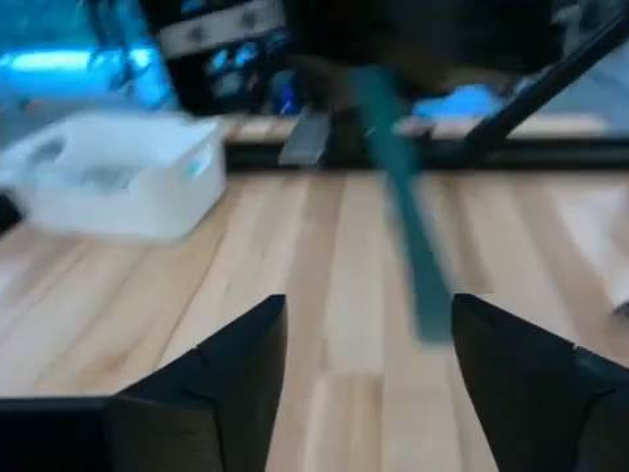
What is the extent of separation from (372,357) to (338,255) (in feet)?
0.396

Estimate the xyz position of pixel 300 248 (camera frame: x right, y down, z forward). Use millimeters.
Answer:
(-13, 12, 404)

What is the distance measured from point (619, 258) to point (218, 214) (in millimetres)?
389

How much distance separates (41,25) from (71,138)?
429.3 centimetres

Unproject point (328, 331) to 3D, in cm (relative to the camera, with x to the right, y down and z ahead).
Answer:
(1.0, 7.1, 31.6)

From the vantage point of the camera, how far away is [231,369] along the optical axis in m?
0.067

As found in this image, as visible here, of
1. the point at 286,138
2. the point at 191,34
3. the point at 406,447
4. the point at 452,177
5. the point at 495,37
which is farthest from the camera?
the point at 286,138

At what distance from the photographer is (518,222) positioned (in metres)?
0.411

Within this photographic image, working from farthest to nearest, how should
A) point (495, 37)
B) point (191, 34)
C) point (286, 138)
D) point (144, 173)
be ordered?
point (286, 138) → point (144, 173) → point (191, 34) → point (495, 37)

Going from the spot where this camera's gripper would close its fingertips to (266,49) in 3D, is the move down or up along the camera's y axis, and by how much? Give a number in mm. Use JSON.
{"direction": "up", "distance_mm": 87}

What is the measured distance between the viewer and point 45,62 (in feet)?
12.768

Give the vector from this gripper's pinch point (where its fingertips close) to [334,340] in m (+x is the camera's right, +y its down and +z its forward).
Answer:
(0.000, 0.056, 0.199)

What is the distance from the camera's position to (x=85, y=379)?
11.70 inches

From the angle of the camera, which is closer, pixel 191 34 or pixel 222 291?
pixel 191 34

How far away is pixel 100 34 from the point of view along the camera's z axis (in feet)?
12.730

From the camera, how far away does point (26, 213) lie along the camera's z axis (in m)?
0.453

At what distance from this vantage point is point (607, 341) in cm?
28.5

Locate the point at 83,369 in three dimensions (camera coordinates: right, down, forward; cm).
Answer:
(-16.4, 9.5, 30.5)

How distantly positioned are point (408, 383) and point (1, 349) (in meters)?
0.303

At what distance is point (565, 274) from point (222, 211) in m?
0.341

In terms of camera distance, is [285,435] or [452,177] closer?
[285,435]

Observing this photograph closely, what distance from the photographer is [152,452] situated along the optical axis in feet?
0.141

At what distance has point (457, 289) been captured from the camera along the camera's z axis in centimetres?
34.2

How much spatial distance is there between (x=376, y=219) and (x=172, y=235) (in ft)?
0.674

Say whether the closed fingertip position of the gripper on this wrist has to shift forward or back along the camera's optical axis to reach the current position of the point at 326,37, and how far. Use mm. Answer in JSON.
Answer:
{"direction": "forward", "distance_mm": 20}

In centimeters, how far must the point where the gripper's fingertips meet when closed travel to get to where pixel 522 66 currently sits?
7.7

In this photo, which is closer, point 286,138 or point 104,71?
point 286,138
